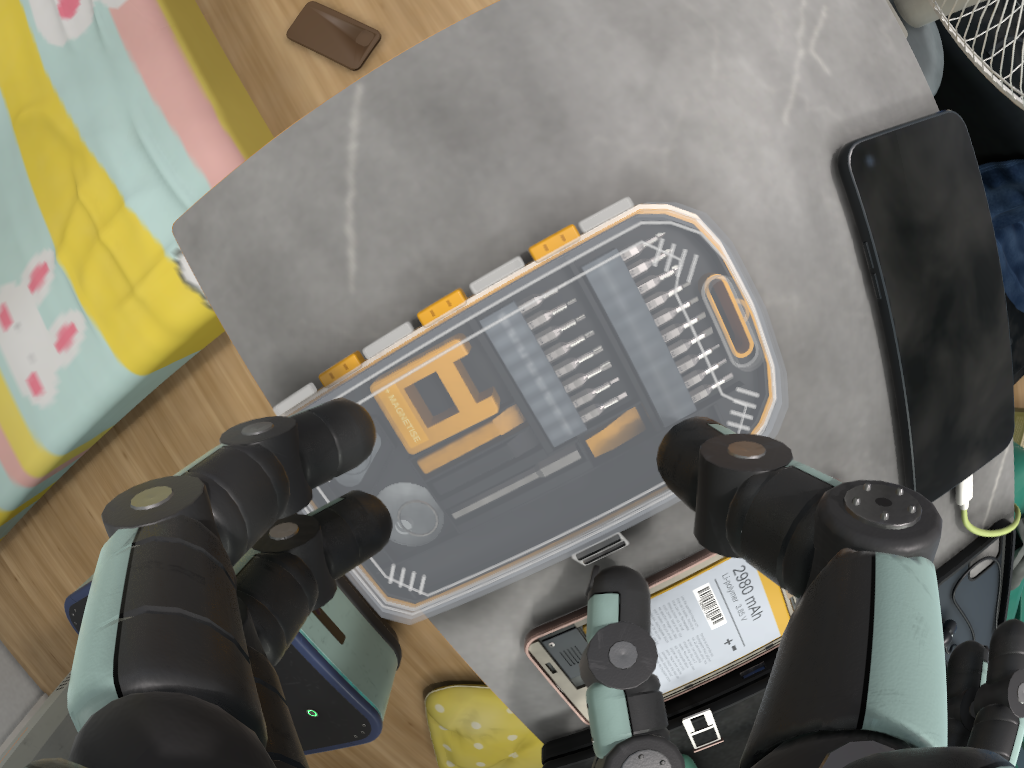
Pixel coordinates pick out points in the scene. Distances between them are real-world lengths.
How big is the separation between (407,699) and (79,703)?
1214 millimetres

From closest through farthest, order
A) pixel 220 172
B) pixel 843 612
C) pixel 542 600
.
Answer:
pixel 843 612
pixel 542 600
pixel 220 172

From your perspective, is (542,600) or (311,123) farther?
(542,600)

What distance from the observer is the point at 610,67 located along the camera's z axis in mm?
150

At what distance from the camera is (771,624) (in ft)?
0.663

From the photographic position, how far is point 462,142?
158mm

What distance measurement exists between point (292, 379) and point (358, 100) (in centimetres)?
10.2

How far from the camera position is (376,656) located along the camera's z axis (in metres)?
0.811

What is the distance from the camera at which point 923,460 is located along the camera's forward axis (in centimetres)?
17.8

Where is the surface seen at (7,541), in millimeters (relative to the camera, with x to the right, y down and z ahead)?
(-1463, 457, 969)

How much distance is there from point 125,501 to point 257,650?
43mm

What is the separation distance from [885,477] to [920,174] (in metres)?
0.129

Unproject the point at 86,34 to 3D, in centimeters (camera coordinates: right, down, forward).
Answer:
(-55.7, -45.7, 41.4)

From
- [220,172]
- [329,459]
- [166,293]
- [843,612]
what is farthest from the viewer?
[166,293]

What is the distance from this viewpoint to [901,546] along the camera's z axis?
7.0 centimetres

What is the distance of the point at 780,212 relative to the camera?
0.162 m

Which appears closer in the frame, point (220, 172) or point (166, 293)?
point (220, 172)

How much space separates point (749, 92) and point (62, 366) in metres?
0.805

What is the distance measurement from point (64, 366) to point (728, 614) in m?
0.795

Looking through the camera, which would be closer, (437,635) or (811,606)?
(811,606)

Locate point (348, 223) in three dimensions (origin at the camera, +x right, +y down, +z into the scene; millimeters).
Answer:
(-55, -54, 166)

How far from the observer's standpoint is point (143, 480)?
2.916 ft

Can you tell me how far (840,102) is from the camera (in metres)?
0.149
